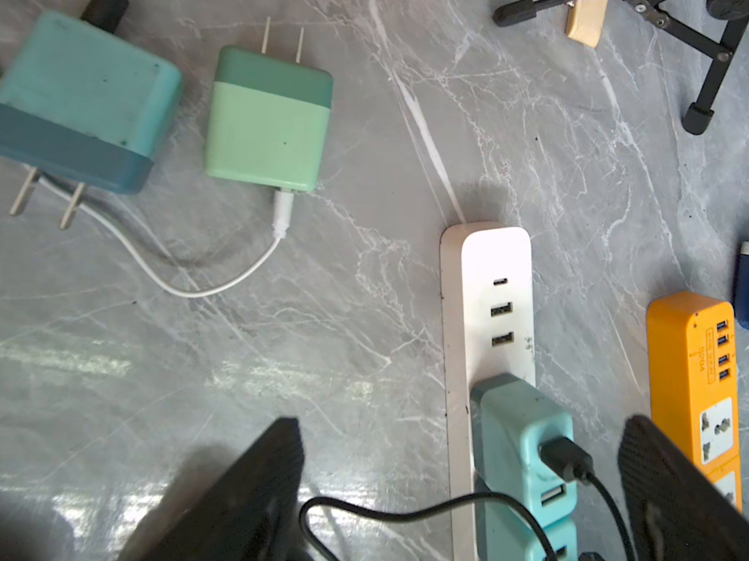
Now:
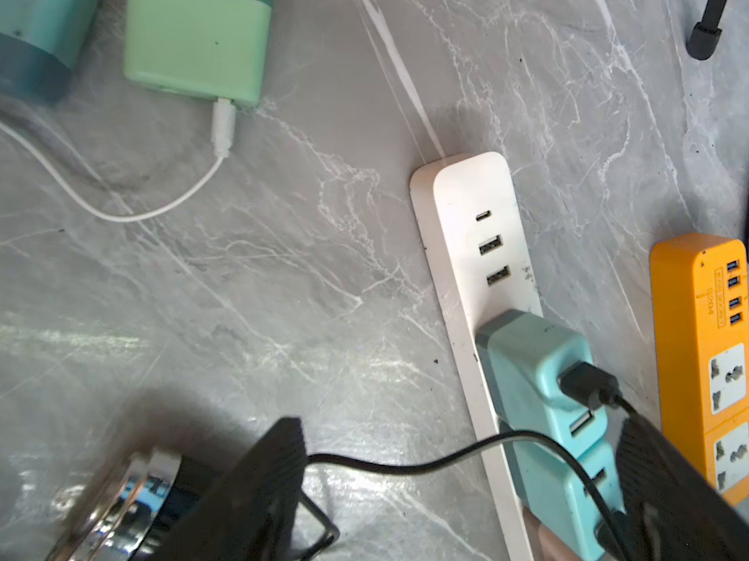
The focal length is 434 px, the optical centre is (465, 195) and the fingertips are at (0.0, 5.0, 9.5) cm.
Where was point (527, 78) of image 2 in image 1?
[542, 155]
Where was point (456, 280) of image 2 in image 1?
[465, 341]
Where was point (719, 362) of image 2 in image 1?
[709, 415]
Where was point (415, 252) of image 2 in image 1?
[439, 314]
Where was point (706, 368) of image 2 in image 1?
[697, 422]
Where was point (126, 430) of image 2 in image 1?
[178, 484]
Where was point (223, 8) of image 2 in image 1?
[291, 113]
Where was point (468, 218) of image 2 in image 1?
[486, 283]
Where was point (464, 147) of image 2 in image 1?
[484, 216]
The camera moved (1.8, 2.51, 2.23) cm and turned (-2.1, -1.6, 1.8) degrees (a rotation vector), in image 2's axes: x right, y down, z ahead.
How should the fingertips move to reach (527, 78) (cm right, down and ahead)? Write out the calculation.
Same point in image 1: (542, 155)
Lens distortion: small, but non-square pixels can throw off triangulation
Depth: about 23.0 cm
Right of the camera: about 3.3 cm
Down from the camera: about -5.8 cm
Offset = (right, down, depth) - fingertips = (3.3, -5.8, 23.0) - (0.0, 5.0, 9.5) = (3.3, -10.8, 13.5) cm
Between the fingers? no
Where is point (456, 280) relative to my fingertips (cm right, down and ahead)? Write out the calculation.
Same point in image 1: (465, 341)
Lens distortion: small, but non-square pixels can throw off triangulation
Depth: about 18.8 cm
Right of the camera: about -0.4 cm
Down from the camera: about 3.5 cm
Offset = (right, down, depth) - fingertips = (-0.4, 3.5, 18.8) - (0.0, 5.0, 9.5) = (-0.4, -1.5, 9.3) cm
Between the fingers? no
